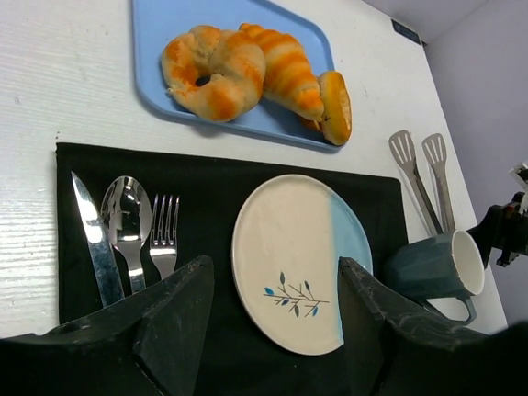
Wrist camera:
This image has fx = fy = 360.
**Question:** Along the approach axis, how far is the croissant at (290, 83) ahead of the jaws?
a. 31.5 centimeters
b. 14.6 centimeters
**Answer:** a.

